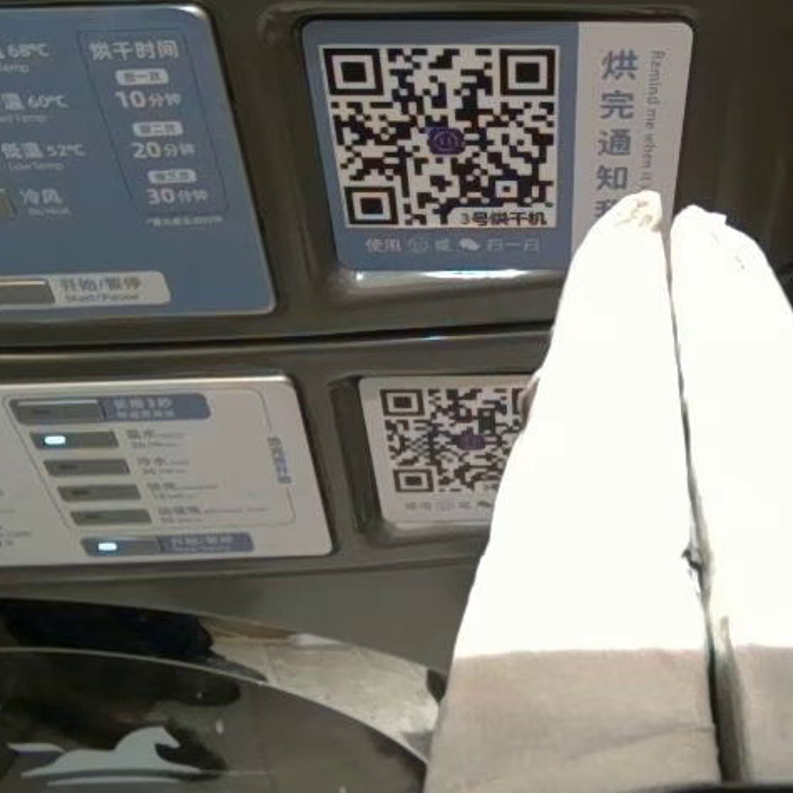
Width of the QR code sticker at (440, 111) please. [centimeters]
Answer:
6.1 cm
